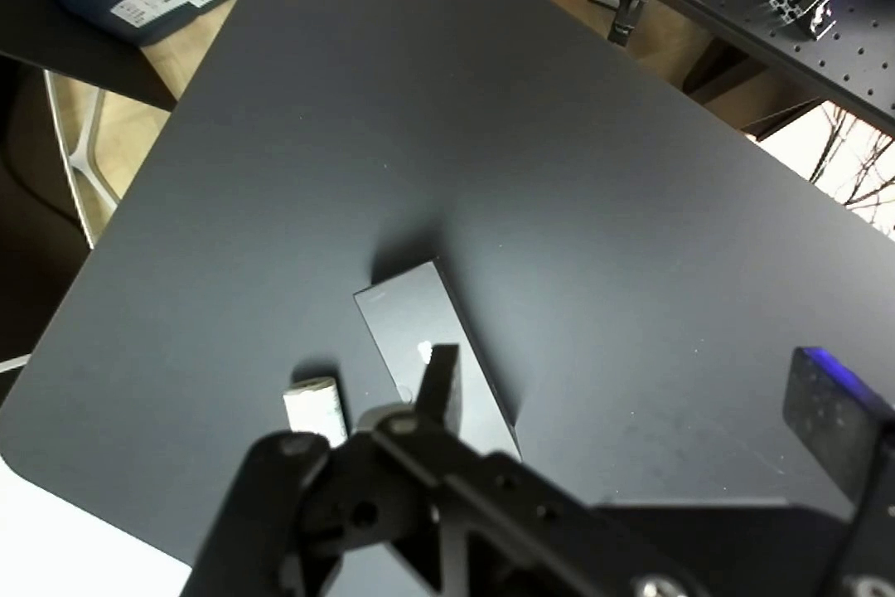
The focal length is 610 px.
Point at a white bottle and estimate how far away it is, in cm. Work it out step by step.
Location: (315, 408)
Edge pixels: (288, 420), (341, 408)
Span in pixels = √((341 - 288)² + (420 - 408)²) = 54 px
Actual span ≈ 5.0 cm
Distance = focal length × actual span / span in pixels = 610 × 5.0 / 54 = 56.5 cm
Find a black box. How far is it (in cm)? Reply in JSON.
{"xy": [415, 315], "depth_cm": 52.9}
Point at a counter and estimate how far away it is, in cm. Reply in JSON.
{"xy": [643, 248], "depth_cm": 64.0}
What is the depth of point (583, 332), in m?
0.65
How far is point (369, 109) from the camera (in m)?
0.61
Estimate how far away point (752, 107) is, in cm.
94.0
